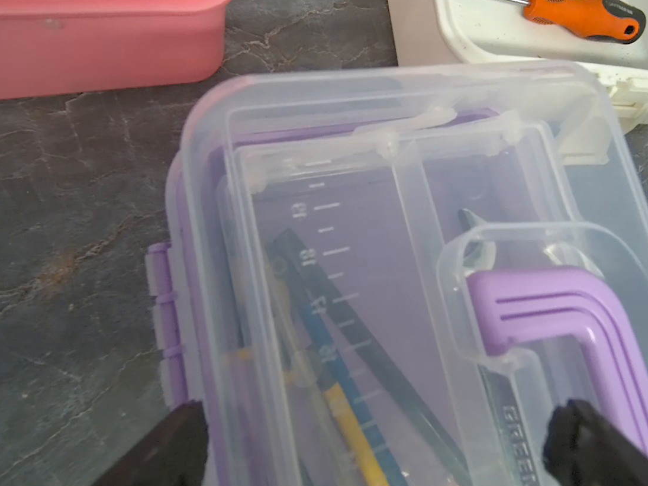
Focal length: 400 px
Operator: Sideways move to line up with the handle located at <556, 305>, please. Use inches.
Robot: right 1.9
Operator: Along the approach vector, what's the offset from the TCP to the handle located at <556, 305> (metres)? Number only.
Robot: 0.022
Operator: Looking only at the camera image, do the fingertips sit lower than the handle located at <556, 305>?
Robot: yes
